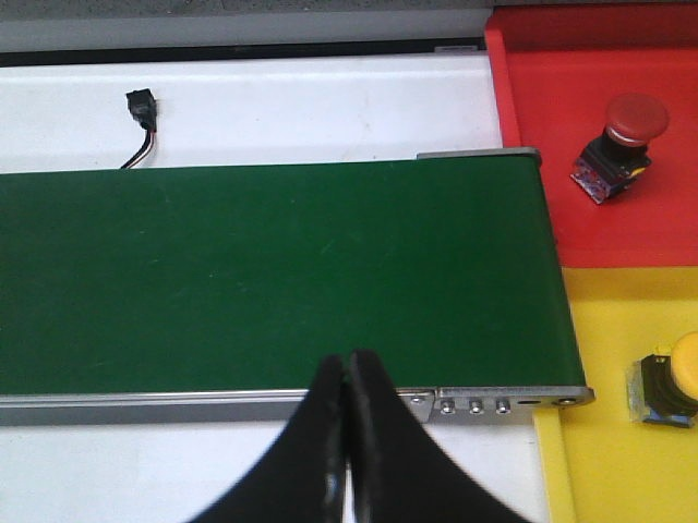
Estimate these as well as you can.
Question: If someone said the camera shows the red-capped button located at (636, 117) on the gripper's left, would you agree or disagree?
Answer: disagree

Question: Hit the yellow button located at (684, 353) sideways toward the nearest side edge of the frame. Which way is that, left or right?
Answer: right

Question: After turning the picture upside down, would the red-capped button located at (636, 117) end up nearer the bottom edge than the yellow button located at (684, 353)?
Answer: yes

